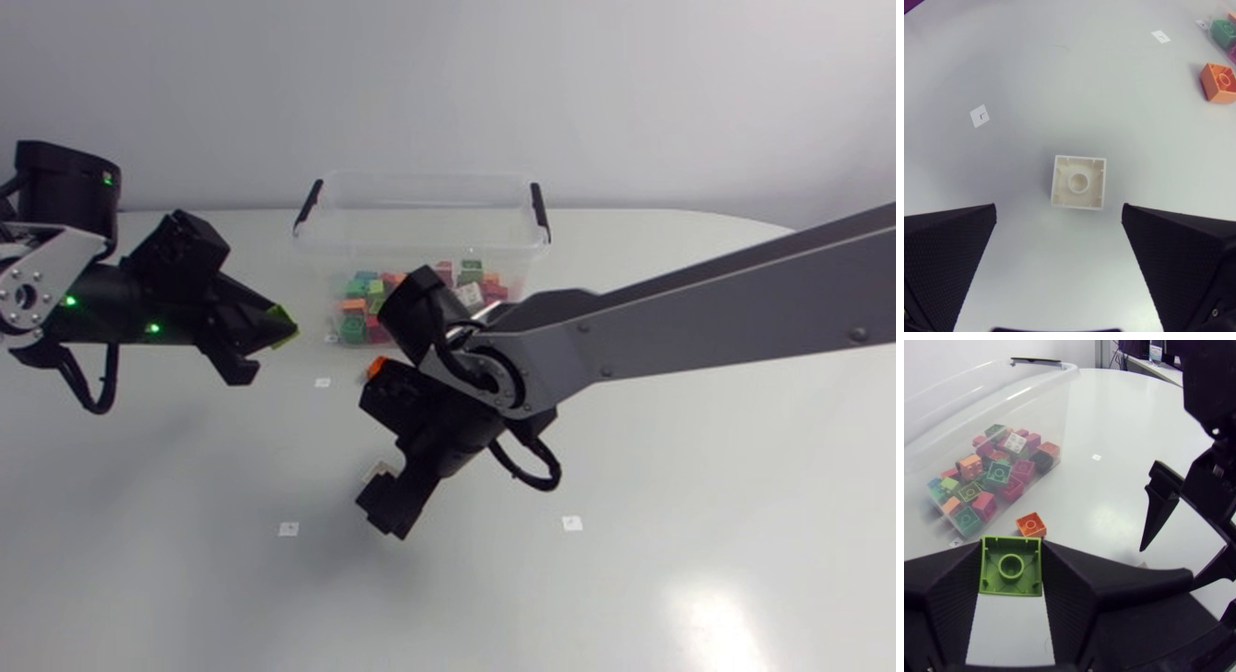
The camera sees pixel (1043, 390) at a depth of 21.1 centimeters.
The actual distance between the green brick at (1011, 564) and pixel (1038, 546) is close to 1.7 centimeters.
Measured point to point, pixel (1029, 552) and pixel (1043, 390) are 18.7 centimeters apart.
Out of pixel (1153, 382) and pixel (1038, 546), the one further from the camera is pixel (1153, 382).
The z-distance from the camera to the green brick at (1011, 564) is 10.2 centimeters.
